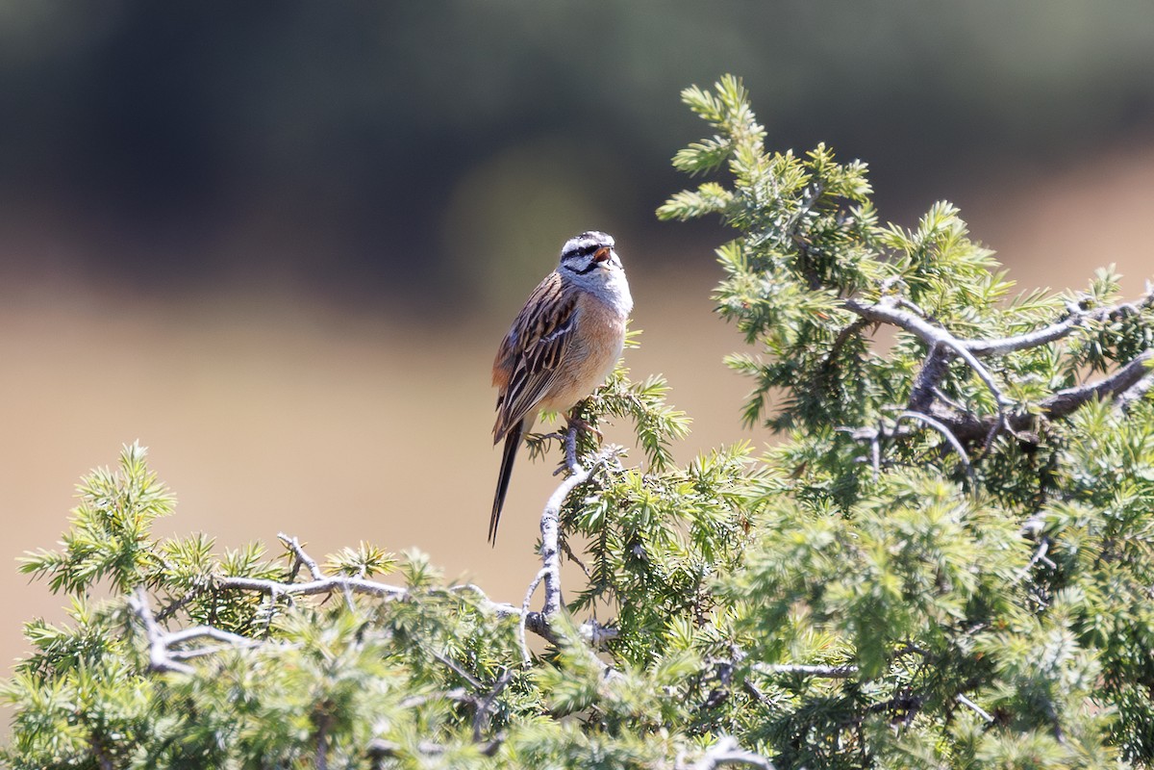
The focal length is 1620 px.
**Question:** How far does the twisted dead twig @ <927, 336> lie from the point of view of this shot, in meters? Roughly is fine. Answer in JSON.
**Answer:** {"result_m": 0.73}

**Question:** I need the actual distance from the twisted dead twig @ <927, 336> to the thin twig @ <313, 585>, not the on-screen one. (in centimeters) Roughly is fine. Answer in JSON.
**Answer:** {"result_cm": 30}

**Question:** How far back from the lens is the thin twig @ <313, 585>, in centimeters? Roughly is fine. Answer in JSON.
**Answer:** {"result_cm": 74}

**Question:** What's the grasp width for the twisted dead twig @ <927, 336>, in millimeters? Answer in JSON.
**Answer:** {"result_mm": 8}

